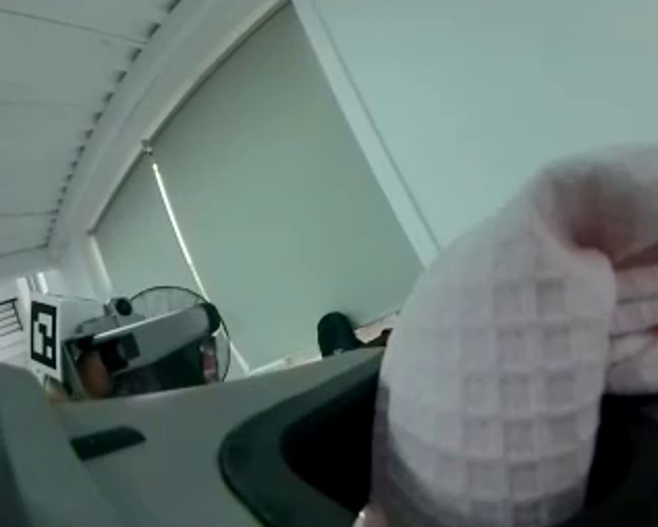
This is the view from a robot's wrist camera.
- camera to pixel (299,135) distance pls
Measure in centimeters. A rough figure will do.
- Looks like 162 cm.
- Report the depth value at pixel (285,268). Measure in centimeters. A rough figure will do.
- 192 cm from the camera.
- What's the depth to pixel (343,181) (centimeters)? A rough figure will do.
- I'd say 156 cm.
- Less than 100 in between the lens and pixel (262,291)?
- yes
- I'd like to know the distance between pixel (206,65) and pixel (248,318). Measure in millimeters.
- About 1600 mm.
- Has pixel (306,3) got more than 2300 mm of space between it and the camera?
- no
